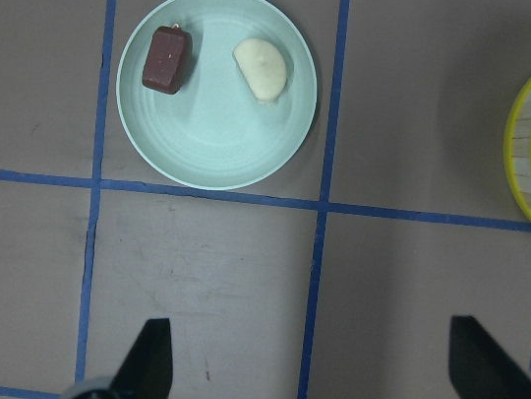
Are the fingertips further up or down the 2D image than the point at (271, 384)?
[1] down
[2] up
2
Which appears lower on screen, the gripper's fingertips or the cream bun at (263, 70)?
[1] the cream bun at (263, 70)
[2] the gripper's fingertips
2
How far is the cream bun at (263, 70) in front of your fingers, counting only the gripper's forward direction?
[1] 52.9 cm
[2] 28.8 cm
2
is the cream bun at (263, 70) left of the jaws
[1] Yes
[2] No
1
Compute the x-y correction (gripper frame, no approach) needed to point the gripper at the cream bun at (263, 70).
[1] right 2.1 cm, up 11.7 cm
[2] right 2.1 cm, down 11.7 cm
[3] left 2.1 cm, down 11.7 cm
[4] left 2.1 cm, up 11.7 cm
4
